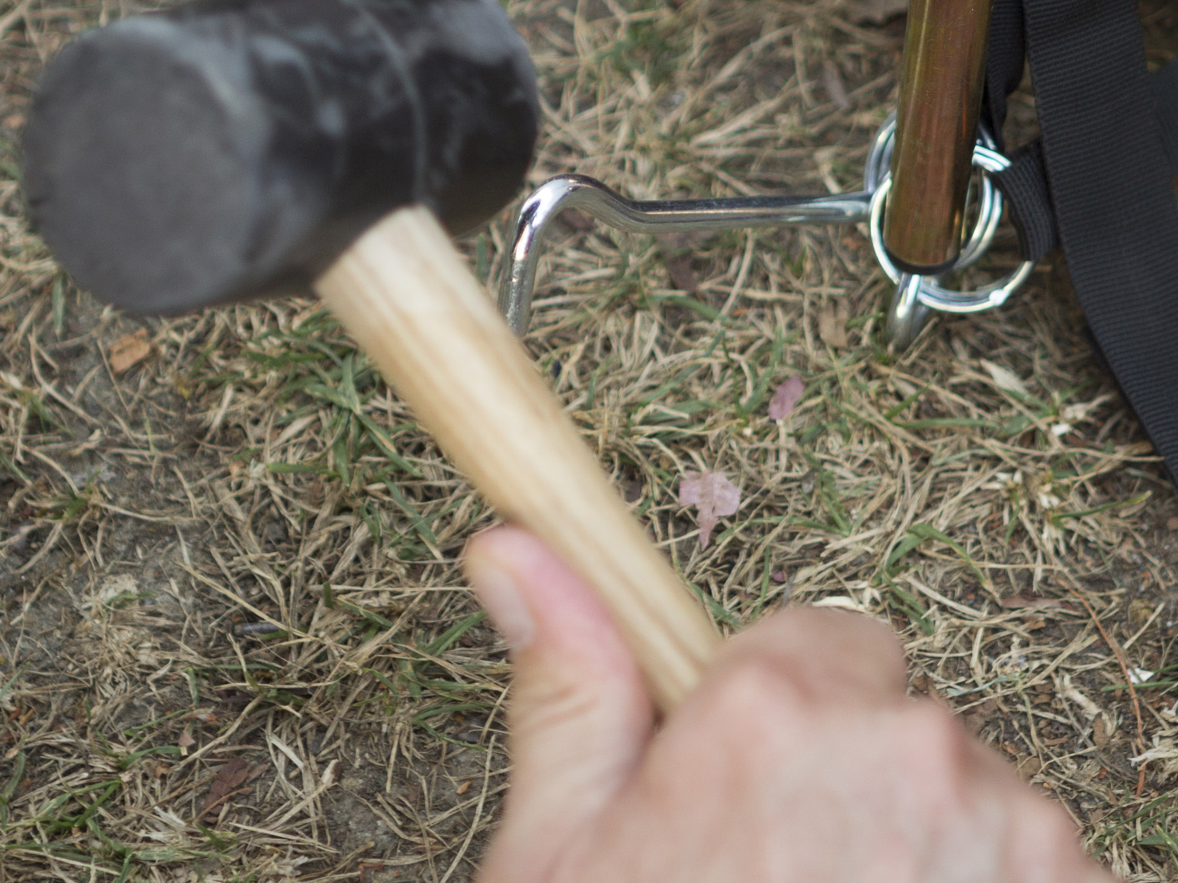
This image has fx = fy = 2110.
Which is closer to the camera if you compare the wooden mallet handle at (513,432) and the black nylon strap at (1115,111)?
The wooden mallet handle
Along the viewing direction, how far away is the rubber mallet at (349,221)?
Around 15.4 inches
